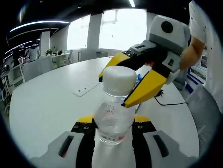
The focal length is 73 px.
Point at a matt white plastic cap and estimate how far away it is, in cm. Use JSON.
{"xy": [119, 80], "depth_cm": 6.3}
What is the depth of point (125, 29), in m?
2.066
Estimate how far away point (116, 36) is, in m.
2.290
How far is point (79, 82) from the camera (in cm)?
40.8
